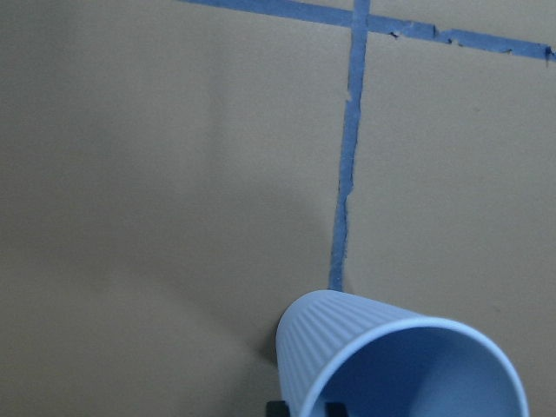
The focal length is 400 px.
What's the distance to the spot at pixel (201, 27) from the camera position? 22.0 cm
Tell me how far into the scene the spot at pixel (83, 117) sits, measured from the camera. 21.2 cm
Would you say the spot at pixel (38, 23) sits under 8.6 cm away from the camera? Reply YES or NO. NO
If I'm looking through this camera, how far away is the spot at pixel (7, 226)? 20.8 cm
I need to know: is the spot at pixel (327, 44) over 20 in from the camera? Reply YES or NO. NO
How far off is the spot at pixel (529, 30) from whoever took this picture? 25.0 cm
